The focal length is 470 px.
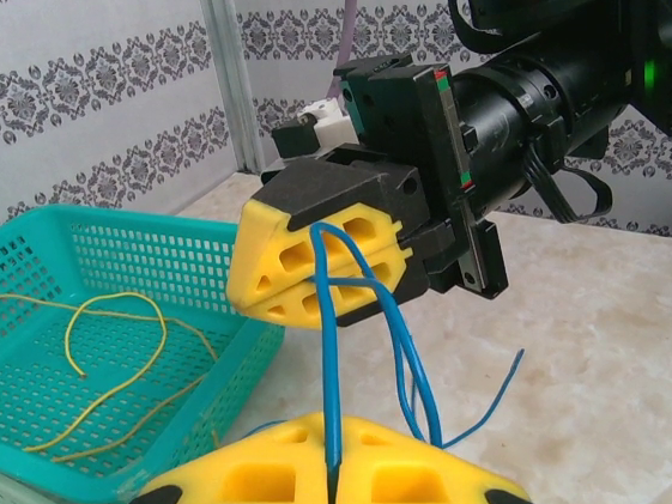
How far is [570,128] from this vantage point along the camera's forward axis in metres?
0.20

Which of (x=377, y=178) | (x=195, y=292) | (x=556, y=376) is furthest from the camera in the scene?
(x=195, y=292)

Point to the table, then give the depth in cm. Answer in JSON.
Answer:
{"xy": [625, 372], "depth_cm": 38.9}

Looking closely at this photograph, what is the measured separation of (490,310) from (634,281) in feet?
0.51

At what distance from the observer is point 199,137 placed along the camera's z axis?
0.78 metres

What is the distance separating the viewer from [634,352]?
1.331 feet

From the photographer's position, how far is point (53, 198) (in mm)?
580

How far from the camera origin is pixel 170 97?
0.71 m

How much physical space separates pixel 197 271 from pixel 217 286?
2.6cm

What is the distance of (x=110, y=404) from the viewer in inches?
15.94

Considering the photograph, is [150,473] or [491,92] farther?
[150,473]

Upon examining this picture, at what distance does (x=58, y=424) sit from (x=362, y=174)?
1.247ft

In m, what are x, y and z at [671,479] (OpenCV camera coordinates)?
(0.226, 0.153, 0.312)

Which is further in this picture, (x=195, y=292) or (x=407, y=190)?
(x=195, y=292)

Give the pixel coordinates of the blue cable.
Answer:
(331, 360)

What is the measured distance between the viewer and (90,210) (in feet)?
1.65

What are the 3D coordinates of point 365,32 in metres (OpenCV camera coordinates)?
(0.042, -0.306, 0.666)

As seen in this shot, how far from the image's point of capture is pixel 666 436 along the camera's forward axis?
338mm

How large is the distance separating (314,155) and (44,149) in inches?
18.57
